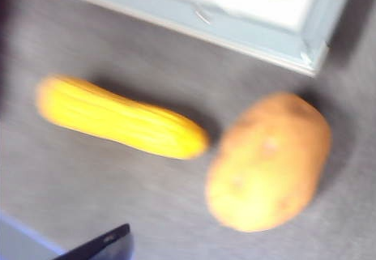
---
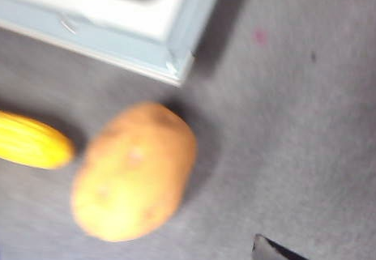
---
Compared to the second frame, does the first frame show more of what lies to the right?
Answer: no
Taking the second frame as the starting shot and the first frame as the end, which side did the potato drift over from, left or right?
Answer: left
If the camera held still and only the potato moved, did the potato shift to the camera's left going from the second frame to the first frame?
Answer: no
